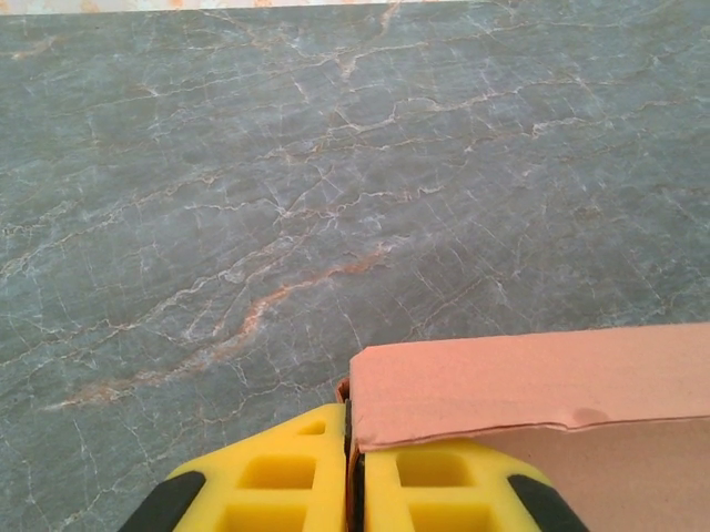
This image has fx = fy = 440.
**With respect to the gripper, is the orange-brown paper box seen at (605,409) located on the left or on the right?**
right

